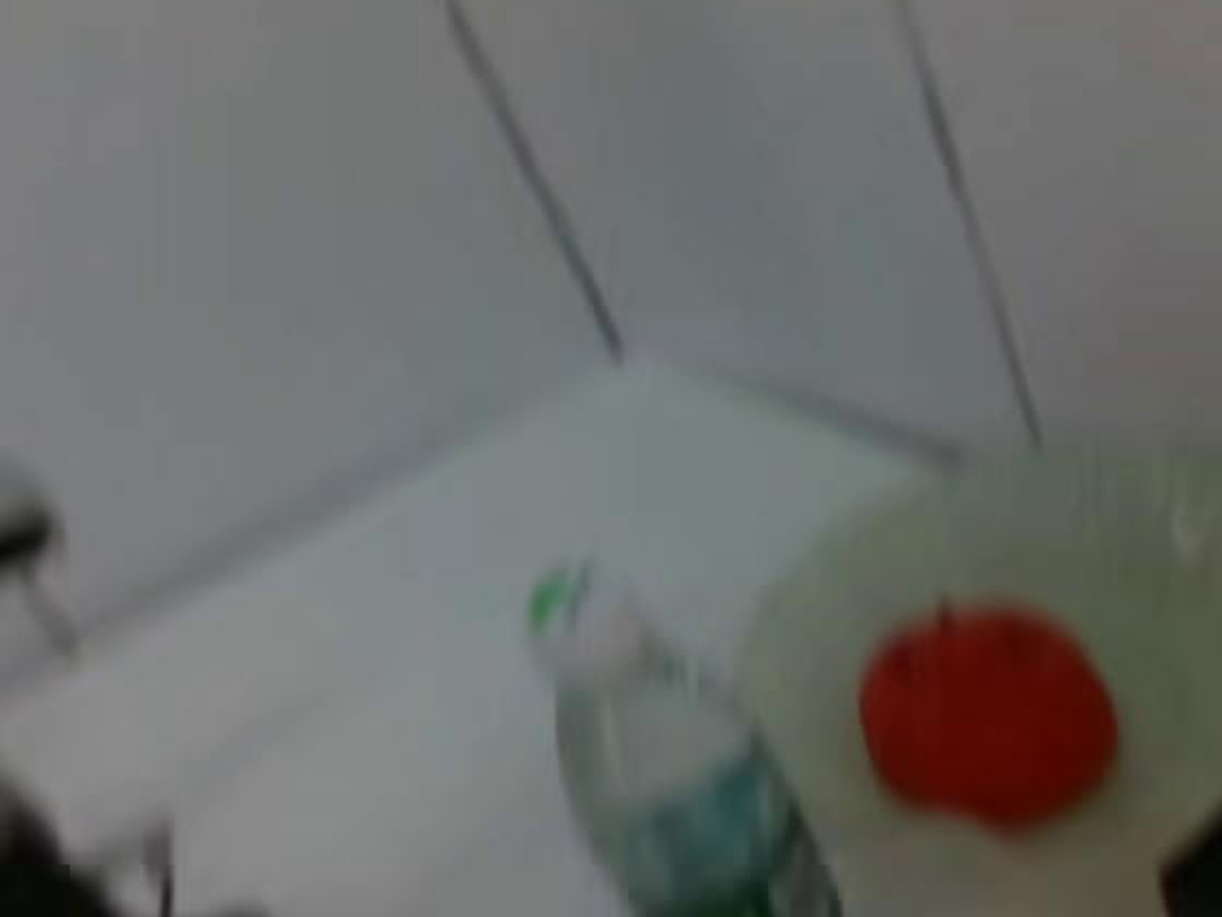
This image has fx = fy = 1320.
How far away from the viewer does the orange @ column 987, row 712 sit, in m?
Roughly 0.432 metres from the viewpoint.
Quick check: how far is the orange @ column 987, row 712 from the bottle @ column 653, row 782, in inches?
Close to 5.0 inches.
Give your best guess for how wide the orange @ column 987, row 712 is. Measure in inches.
Close to 3.3 inches.
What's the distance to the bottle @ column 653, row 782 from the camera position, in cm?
Maybe 36.2 centimetres.
